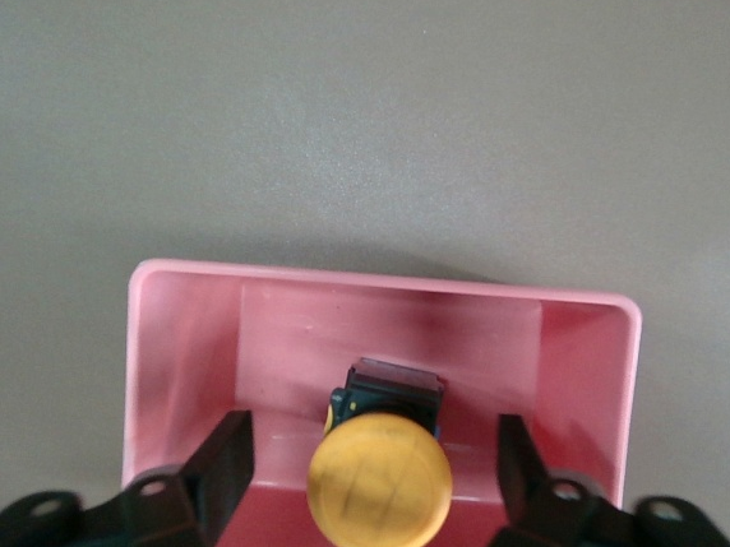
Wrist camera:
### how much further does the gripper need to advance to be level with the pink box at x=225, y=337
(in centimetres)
Still 3.1 centimetres.

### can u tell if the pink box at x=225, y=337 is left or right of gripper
Left, I think.

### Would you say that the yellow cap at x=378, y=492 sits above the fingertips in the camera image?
No.

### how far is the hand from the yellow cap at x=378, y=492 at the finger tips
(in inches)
Something like 1.5 inches.

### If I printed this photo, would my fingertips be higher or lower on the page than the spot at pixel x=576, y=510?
The fingertips are higher in the photo.

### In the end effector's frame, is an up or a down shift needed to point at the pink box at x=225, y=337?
Move up.

